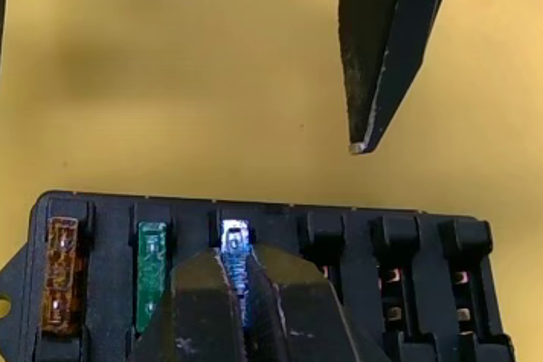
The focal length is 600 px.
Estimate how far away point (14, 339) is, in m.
0.118
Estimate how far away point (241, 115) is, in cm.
14.8
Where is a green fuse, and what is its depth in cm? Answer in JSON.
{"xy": [148, 280], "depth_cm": 11.2}
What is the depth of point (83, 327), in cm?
10.8
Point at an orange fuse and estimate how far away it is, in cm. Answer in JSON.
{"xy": [61, 280], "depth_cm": 10.9}
